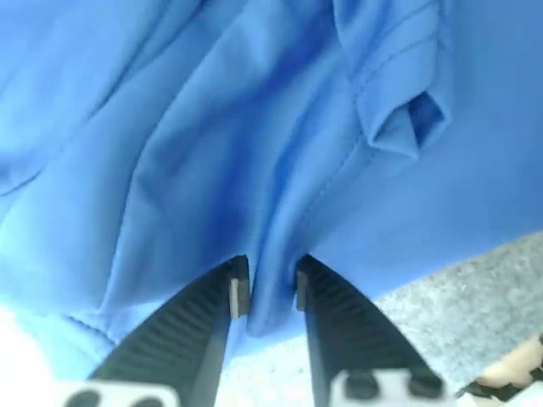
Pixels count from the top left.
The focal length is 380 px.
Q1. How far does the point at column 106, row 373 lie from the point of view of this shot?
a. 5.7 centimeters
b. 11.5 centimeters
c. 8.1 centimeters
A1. c

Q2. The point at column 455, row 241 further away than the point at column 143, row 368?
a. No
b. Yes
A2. b

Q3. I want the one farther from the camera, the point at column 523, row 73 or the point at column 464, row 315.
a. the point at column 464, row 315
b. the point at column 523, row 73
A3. a

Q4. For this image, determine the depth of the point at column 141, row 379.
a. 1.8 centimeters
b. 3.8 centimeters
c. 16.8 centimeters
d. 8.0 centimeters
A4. d

